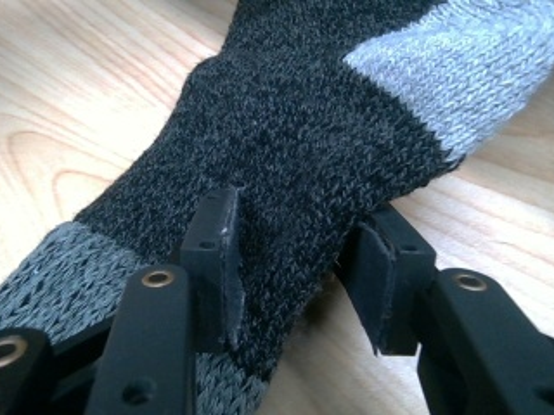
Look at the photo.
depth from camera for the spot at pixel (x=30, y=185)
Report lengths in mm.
130 millimetres

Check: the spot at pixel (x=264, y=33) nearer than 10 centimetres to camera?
nope

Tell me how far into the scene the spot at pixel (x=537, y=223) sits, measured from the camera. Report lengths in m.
0.122 metres

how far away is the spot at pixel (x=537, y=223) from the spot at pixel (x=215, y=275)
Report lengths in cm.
10.8 centimetres

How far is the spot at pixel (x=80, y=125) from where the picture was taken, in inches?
5.6 inches

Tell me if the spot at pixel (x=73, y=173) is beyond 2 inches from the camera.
yep

